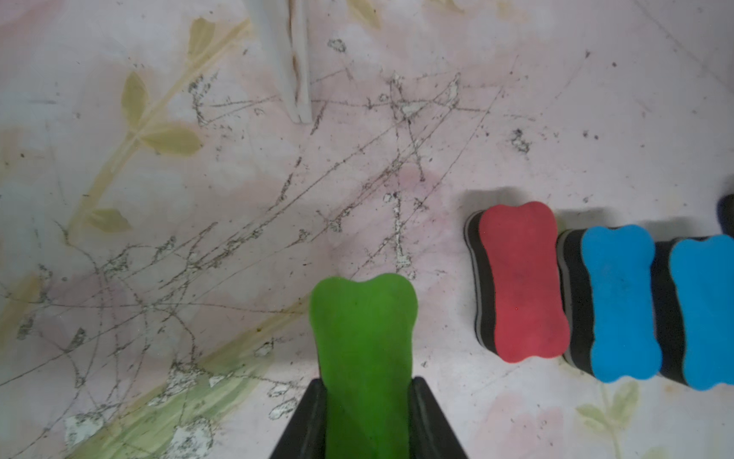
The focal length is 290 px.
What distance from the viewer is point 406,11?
6.22 inches

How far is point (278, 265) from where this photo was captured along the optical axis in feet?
0.49

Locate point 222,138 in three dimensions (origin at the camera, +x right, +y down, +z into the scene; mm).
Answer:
(-75, -44, 150)

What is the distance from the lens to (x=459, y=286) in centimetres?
15.5

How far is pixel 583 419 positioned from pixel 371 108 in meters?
0.20

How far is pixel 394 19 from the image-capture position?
158 millimetres

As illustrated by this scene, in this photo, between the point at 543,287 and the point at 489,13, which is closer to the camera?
the point at 543,287

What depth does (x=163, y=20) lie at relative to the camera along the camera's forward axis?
0.492ft

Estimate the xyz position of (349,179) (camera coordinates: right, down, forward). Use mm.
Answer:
(-9, -25, 153)

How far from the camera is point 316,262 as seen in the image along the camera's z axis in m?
0.15

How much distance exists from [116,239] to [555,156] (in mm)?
236

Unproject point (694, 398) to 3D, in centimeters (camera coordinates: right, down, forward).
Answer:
(18.5, 8.9, 16.1)

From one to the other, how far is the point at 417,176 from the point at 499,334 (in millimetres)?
84

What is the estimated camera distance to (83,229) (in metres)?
0.14

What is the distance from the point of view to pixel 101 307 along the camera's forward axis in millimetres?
144

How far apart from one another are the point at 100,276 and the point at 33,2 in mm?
135

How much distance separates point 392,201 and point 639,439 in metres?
0.18

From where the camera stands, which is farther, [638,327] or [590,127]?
[590,127]

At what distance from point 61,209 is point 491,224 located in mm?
213

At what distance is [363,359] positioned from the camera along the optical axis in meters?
0.09
